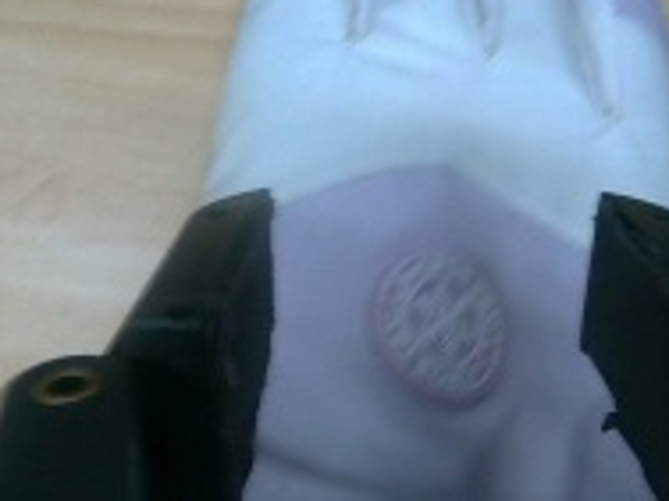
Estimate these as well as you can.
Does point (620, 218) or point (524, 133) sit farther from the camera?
Point (524, 133).
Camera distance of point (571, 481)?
107 mm.
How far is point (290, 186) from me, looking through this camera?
153 mm.
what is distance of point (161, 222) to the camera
193 mm.
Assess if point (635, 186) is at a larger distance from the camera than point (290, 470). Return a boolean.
True
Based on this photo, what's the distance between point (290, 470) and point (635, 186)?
94 mm.
